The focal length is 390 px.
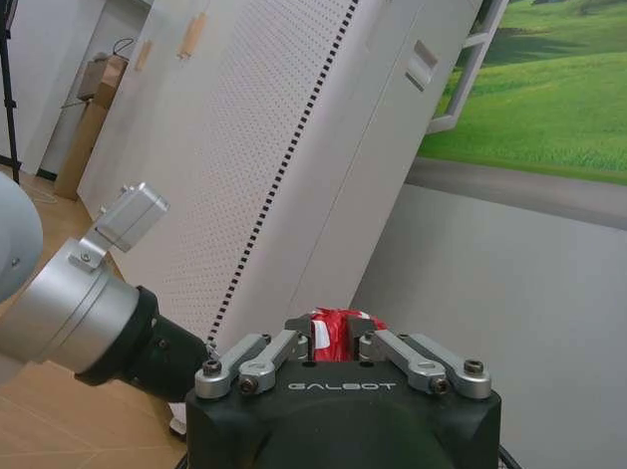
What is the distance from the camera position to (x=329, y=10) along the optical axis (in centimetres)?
69.9

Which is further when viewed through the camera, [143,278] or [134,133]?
[134,133]

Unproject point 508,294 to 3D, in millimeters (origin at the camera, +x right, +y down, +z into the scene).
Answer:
(419, 129, 837)

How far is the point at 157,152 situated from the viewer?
4.202 feet

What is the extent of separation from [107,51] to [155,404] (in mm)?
2620

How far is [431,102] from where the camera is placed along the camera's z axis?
80.8cm

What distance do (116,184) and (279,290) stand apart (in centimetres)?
118.9

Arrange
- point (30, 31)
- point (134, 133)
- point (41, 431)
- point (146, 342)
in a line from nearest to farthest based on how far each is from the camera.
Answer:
point (146, 342)
point (41, 431)
point (134, 133)
point (30, 31)

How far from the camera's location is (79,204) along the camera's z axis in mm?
2253

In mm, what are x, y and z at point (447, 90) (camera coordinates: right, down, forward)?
(385, -418, 1127)

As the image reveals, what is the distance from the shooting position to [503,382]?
793 millimetres

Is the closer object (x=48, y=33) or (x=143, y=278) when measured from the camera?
(x=143, y=278)

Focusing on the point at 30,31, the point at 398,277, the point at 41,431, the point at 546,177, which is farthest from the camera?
the point at 30,31

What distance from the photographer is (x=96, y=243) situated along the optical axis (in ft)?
0.78

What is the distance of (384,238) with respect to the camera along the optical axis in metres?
1.14

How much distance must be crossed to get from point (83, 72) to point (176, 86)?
164.1 centimetres

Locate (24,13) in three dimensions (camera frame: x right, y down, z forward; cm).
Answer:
(-174.2, -133.5, 231.5)

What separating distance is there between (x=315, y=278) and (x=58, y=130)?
2.57 m

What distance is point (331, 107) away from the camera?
66.5 centimetres

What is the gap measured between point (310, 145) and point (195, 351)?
0.46 m

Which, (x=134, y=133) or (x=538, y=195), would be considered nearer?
(x=538, y=195)

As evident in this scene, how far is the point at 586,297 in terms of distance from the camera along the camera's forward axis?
2.401 feet

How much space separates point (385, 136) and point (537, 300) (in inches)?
17.94
